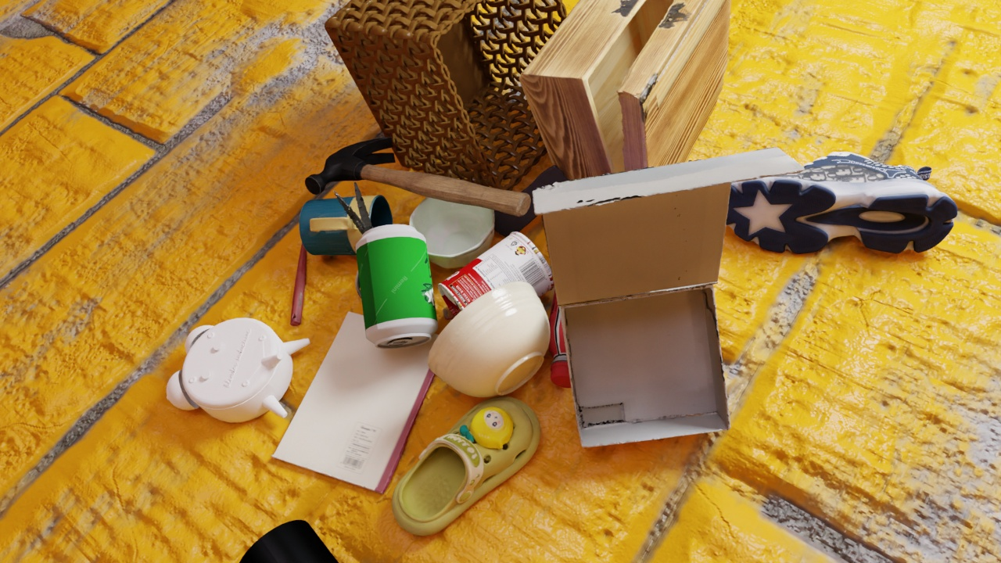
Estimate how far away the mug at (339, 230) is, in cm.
97.8
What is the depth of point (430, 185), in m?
0.933
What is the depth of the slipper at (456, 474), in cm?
78.2
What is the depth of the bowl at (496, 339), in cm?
81.1
